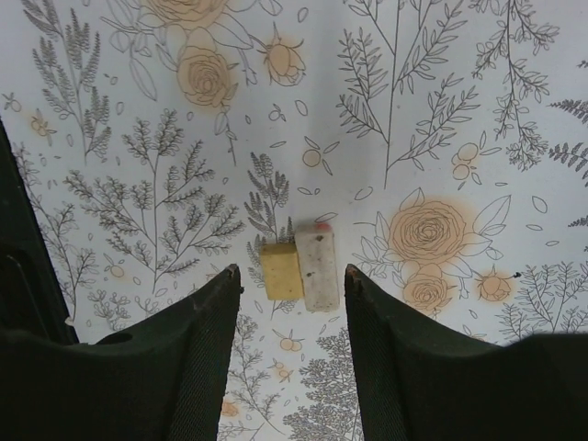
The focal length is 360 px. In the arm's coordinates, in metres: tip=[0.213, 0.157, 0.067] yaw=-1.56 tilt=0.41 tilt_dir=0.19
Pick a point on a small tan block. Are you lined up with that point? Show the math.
Small tan block: at (278, 257)
Spot straight below the gripper: (300, 212)
Error right in the picture ~ -0.010 m
Error up in the picture ~ -0.023 m
Picture right, in the arm's axes = (cos(yaw), sin(yaw)) = (cos(-1.56), sin(-1.56)) = (0.011, -1.000)
Picture up, in the arm's axes = (-sin(yaw), cos(yaw)) = (1.000, 0.011)
Move = error right * picture right + error up * picture up = -0.010 * (0.011, -1.000) + (-0.023) * (1.000, 0.011) = (-0.023, 0.010) m
New position = tip + move = (0.213, 0.157) + (-0.023, 0.010) = (0.190, 0.167) m
Length of the move = sqrt((-0.023)**2 + 0.010**2) = 0.025 m
Lined up (within 0.02 m)? 0.025 >= 0.02, so no
